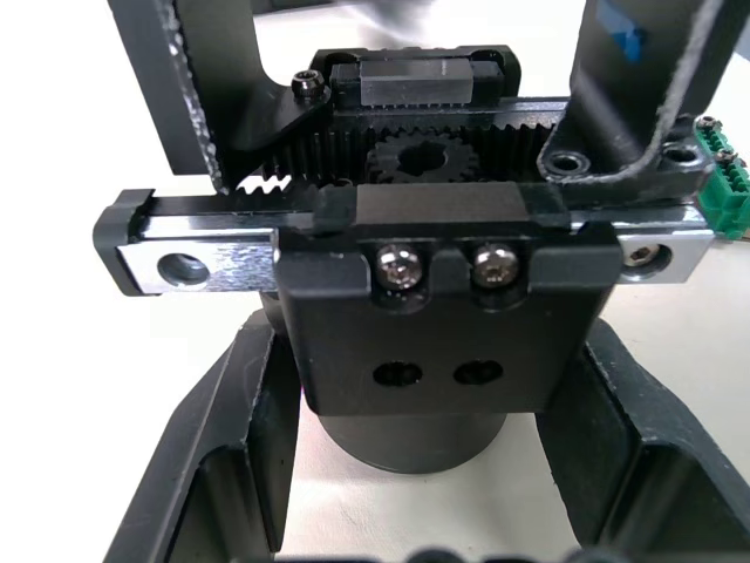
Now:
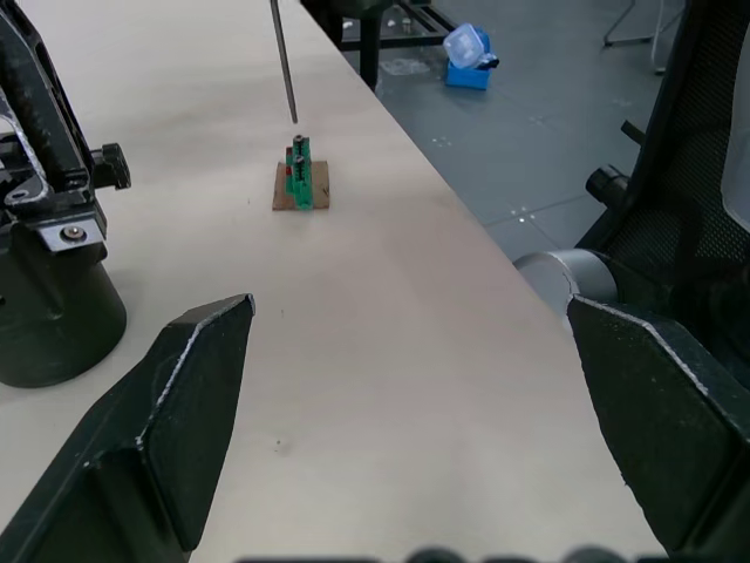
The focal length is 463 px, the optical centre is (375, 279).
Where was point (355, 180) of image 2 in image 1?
out of view
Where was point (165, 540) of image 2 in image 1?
on the gripper
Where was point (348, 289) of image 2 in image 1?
out of view
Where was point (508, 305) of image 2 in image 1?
out of view
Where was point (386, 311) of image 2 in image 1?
out of view
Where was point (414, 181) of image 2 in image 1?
out of view
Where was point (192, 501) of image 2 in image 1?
on the gripper
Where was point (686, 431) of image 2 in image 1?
on the gripper
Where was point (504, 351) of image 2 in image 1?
out of view
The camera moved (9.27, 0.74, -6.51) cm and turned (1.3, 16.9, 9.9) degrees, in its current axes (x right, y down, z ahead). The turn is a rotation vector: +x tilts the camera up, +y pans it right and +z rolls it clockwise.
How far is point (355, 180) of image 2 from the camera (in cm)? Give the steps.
In image 1: out of view, so can't triangulate
Estimated depth ≈ 24.6 cm
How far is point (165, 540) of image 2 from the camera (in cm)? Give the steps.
In image 1: it moves with the camera, so can't triangulate
Estimated depth ≈ 6.5 cm
